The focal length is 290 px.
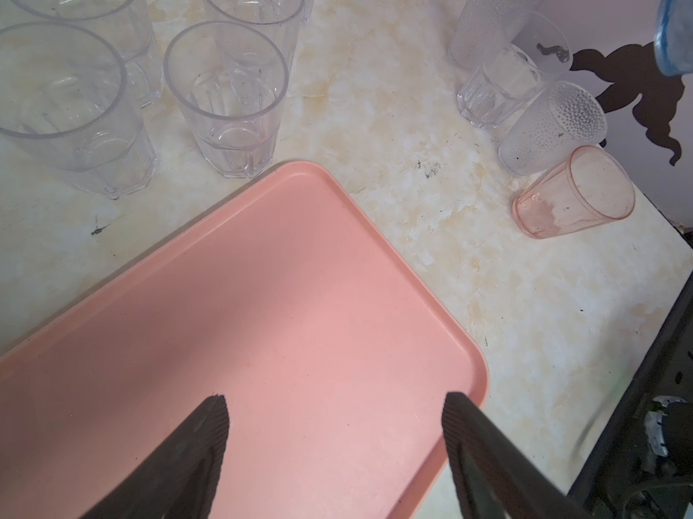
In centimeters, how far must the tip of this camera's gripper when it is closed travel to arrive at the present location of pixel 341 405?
15.9

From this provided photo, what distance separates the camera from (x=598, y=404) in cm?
30.8

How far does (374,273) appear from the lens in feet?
0.91

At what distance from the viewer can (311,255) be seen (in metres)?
0.27

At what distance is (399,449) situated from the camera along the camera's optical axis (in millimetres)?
245

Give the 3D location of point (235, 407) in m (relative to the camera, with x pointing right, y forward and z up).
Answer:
(-0.085, 0.221, -0.105)

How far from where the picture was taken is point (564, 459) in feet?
0.93

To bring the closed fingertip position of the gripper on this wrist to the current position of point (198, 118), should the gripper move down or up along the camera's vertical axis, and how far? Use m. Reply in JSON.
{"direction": "up", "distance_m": 0.137}

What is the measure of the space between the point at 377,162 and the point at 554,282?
0.762ft

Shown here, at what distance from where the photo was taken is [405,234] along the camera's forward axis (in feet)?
0.99

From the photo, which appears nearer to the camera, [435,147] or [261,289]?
[261,289]

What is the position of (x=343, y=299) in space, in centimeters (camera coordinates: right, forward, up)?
(-0.3, 26.4, -3.3)

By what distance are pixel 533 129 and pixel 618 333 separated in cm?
23.0

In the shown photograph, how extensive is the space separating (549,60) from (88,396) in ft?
2.27

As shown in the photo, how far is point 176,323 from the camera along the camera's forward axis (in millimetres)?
224

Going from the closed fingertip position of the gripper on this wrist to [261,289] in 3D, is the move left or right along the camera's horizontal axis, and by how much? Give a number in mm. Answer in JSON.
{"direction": "left", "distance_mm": 68}

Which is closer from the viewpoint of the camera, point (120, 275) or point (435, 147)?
point (120, 275)

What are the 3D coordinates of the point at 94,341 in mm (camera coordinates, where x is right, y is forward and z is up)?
(-185, 207, -56)

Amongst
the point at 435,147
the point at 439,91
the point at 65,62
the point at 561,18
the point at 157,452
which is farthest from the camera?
the point at 561,18

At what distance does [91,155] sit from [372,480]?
297 millimetres

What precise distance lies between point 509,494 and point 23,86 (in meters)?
0.32

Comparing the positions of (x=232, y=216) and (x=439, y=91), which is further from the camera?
(x=439, y=91)

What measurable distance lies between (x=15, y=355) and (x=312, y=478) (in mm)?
222

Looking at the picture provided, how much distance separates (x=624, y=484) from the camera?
10.95 inches

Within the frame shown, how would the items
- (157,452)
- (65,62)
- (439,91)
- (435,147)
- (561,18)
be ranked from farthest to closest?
(561,18) > (439,91) > (435,147) > (65,62) > (157,452)

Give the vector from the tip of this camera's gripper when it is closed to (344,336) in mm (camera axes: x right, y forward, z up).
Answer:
(3, 160, -15)

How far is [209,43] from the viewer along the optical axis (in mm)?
211
